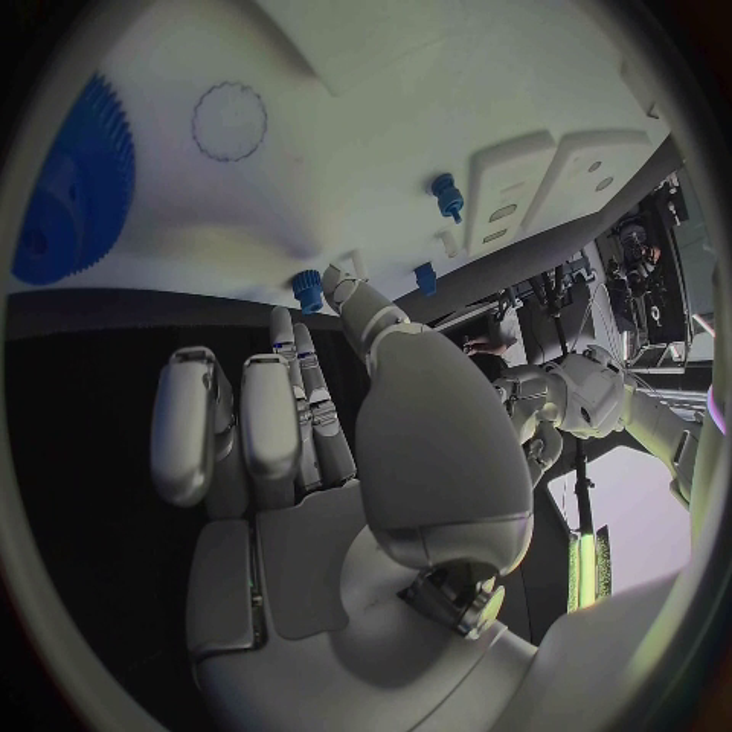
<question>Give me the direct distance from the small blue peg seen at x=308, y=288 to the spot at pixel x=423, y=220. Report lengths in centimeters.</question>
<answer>~9 centimeters</answer>
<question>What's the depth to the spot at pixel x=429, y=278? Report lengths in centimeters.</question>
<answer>~19 centimeters</answer>
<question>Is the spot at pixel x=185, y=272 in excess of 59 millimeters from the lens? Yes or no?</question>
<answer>Yes</answer>
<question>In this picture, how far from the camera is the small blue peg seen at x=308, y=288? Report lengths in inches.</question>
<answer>~5 inches</answer>
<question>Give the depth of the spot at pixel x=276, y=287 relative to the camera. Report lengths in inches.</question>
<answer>~5 inches</answer>
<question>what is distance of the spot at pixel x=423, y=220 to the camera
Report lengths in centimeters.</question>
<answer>~12 centimeters</answer>
